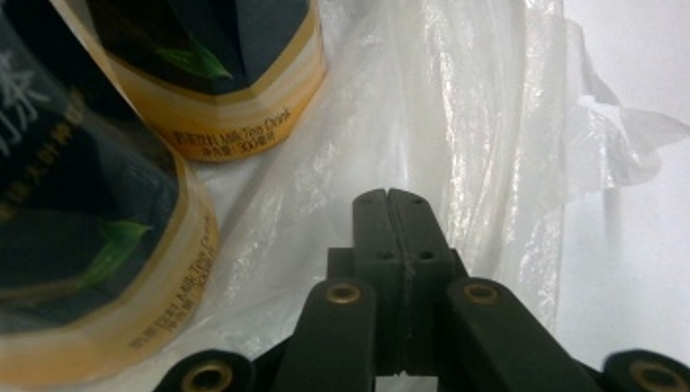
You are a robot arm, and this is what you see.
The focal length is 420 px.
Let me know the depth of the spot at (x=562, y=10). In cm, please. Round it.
15
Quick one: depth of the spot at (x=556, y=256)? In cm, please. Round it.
11
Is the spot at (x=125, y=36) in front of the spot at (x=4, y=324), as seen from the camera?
no
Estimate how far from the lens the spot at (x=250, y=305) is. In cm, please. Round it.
9
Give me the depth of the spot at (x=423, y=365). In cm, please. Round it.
8
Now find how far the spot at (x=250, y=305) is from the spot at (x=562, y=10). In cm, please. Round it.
14
